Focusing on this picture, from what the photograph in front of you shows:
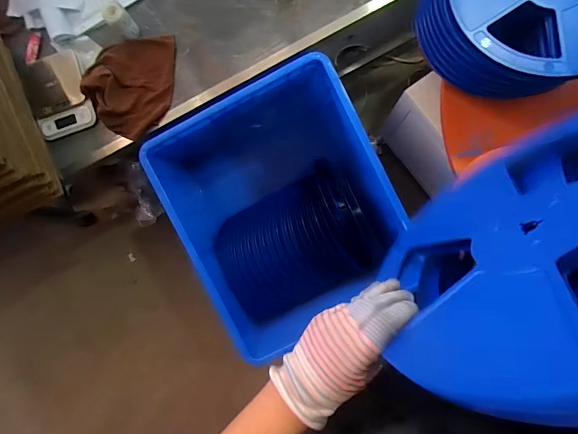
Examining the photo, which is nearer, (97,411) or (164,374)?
(97,411)

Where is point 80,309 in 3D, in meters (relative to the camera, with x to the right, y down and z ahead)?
(-0.788, 0.349, 1.282)

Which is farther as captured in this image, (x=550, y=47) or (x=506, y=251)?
(x=550, y=47)

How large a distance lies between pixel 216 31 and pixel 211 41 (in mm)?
26

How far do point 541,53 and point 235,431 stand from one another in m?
0.75

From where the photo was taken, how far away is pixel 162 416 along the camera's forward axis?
143.6 cm

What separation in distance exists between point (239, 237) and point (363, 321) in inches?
26.96

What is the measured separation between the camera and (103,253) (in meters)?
1.23

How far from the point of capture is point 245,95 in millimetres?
820

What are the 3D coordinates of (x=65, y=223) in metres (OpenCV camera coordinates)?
(-0.887, 0.027, 1.340)

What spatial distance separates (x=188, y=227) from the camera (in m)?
0.84

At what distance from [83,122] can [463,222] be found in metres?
0.85

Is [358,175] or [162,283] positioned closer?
[358,175]

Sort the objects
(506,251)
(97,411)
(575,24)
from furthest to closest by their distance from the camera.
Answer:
1. (97,411)
2. (575,24)
3. (506,251)

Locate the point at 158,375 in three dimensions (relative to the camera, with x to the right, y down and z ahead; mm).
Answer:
(-538, 653, 1422)

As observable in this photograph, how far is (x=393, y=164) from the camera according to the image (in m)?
1.28

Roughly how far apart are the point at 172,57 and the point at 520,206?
31.16 inches

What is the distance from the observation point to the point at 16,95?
30.62 inches

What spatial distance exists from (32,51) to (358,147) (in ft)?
2.75

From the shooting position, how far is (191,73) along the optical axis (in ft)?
2.76

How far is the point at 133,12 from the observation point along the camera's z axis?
2.765ft

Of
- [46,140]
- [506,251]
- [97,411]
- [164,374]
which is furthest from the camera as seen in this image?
[164,374]

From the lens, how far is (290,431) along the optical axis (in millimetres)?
328
